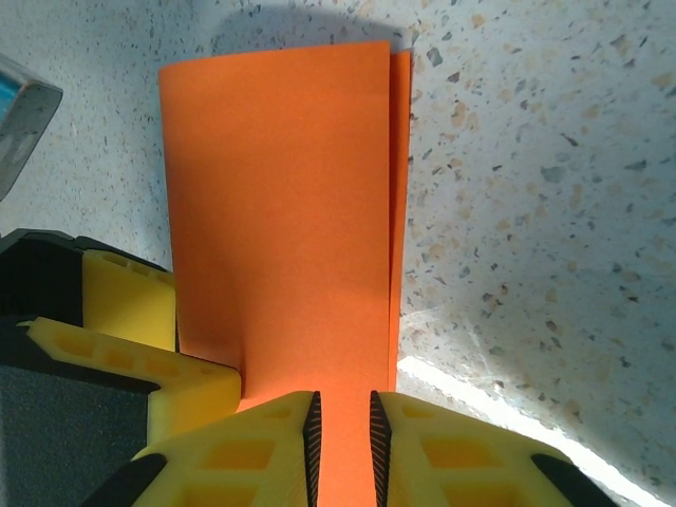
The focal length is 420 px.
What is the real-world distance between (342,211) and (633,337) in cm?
7.3

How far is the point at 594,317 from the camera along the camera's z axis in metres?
0.085

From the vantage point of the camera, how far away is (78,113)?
27.4 cm

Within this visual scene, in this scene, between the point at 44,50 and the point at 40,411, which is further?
the point at 44,50

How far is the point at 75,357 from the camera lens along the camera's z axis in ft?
0.334

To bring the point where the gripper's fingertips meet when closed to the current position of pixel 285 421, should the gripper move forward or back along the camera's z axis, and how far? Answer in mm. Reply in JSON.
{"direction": "back", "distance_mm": 20}

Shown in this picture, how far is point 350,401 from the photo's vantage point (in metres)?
0.128

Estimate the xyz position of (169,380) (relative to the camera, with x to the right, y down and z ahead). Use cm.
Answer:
(-4.6, 3.3, 11.1)

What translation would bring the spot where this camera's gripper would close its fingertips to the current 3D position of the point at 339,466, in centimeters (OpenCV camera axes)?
(-0.1, 3.5, 4.5)

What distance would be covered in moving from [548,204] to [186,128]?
0.107 m

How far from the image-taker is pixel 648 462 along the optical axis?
0.082m

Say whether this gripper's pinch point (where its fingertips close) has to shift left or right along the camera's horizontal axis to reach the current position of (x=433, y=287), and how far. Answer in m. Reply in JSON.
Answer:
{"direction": "right", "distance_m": 0.024}

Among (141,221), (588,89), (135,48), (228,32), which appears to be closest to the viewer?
(588,89)

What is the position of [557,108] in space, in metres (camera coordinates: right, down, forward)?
(0.044, -0.031, 0.084)

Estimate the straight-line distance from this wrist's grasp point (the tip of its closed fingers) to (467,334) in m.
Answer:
0.037

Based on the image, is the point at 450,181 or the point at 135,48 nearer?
the point at 450,181

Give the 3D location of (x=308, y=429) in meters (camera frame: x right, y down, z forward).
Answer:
(-0.006, 0.032, 0.076)

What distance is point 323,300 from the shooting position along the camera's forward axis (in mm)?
123

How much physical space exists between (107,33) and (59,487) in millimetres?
227

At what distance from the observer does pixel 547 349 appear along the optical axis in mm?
92

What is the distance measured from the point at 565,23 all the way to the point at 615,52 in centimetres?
1.1

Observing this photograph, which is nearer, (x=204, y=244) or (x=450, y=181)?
(x=450, y=181)

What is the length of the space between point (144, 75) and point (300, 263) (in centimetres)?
14.9

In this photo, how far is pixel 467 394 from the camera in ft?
0.354

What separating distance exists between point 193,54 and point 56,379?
0.136 metres

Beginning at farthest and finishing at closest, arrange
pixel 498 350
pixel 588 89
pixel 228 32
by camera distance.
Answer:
pixel 228 32 → pixel 498 350 → pixel 588 89

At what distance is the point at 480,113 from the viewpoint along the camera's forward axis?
3.72 inches
